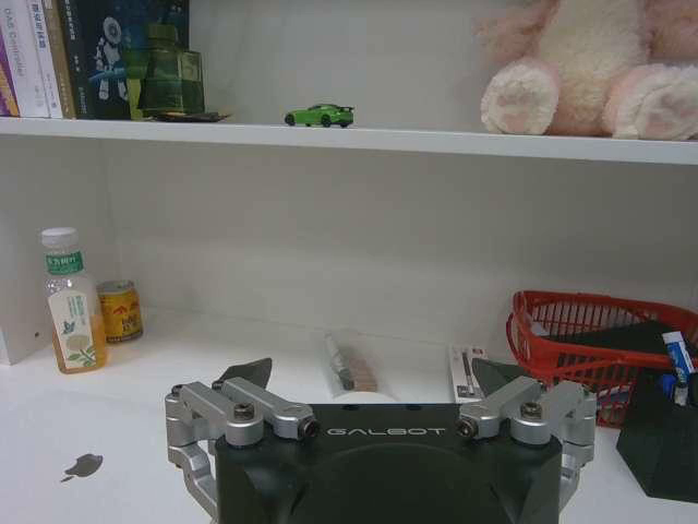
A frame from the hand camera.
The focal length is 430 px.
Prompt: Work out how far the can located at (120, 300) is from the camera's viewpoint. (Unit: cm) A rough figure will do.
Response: About 67 cm.

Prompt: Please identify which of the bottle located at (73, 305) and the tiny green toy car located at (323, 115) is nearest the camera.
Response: The tiny green toy car.

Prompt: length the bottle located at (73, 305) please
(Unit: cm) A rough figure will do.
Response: About 21 cm.

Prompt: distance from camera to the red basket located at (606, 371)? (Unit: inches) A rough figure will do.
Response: About 19 in.

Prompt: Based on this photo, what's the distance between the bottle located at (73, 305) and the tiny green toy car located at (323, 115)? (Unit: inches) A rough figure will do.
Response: About 17 in.

